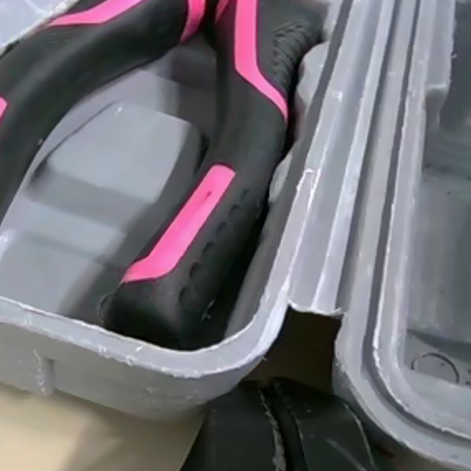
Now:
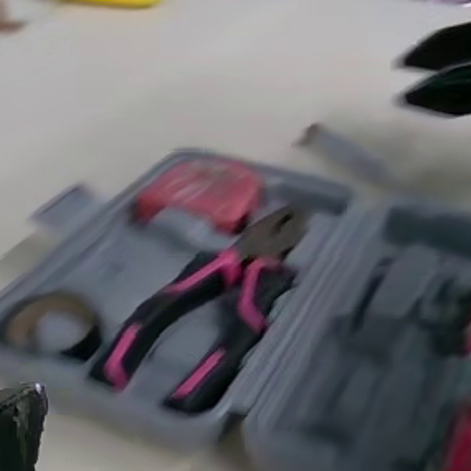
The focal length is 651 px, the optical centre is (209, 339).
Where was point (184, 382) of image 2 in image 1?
[151, 246]
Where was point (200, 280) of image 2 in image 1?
[131, 8]
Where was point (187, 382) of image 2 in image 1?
[160, 247]
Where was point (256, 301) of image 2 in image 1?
[264, 62]
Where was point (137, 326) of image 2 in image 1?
out of view
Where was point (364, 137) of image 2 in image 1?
out of view
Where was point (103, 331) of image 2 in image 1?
out of view
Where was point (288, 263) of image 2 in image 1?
out of view
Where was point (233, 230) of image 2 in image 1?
out of view
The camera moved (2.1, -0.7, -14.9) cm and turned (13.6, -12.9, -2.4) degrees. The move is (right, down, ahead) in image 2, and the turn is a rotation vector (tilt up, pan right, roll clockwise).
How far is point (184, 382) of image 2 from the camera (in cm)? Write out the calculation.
Match in image 1: (151, 246)
Lens distortion: small
Corrected for the turn = (151, 246) rotated by (-13.6, 12.9, 2.4) degrees = (300, 403)
Disparity in x = 300 - 184 = 116 px
Pixels from centre = 300 - 209 = 91 px
Depth = (focal length × move right - pixels from centre × move ahead) / disparity = (651 × 2.1 - 91 × (-14.9)) / 116 = (1367.1 - (-1355.9)) / 116 = 2723 / 116 = 23.5 cm
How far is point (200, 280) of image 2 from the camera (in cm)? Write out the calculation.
Match in image 1: (131, 8)
Lens distortion: small
Corrected for the turn = (131, 8) rotated by (-13.6, 12.9, 2.4) degrees = (289, 185)
Disparity in y = 185 - 280 = -95 px
Pixels from centre = 185 - 339 = -154 px
Depth = (focal length × move down - pixels from centre × move ahead) / disparity = (651 × (-0.7) - (-154) × (-14.9)) / (-95) = (-455.7 - 2294.6) / (-95) = -2750.3 / (-95) = 29.0 cm
